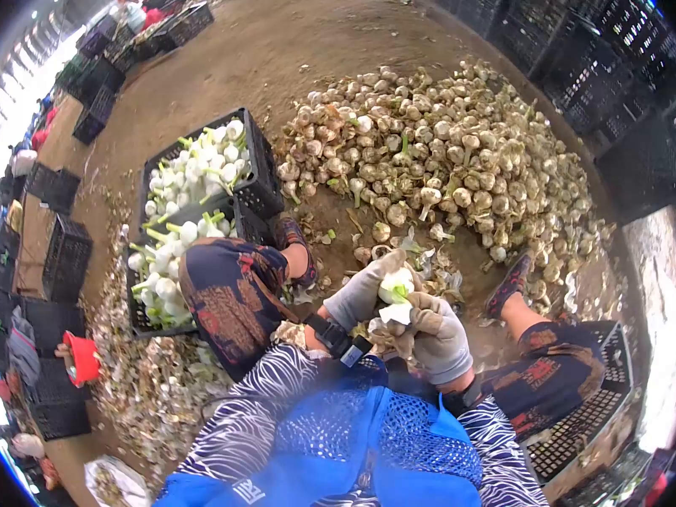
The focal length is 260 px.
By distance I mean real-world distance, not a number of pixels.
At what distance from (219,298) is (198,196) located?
1.559 ft

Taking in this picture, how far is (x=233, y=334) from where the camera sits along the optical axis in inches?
13.44

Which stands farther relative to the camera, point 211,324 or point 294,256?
point 294,256

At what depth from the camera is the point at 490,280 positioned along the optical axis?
667mm

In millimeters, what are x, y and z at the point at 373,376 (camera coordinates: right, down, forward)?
(54, 189, 364)

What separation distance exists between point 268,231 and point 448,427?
712 millimetres

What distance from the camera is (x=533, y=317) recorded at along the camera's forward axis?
48.9 centimetres

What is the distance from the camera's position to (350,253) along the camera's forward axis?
0.78 meters

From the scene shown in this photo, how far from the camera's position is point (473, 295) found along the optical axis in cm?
67.4

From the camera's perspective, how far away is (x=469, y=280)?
70.2 cm

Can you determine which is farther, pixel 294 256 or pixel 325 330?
pixel 294 256

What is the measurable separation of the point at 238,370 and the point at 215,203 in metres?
0.45

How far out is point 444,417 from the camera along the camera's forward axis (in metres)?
0.25

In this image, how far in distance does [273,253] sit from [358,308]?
0.797 feet

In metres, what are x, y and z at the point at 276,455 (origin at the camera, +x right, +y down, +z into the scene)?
(-0.063, 0.198, 0.193)

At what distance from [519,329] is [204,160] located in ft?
3.00

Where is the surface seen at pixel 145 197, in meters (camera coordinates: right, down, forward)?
(-0.661, -0.189, 0.695)

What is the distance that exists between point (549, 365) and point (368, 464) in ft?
1.06

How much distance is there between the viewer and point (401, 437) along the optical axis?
0.23 metres

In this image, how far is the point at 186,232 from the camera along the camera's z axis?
0.59m

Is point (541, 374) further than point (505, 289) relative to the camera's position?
No
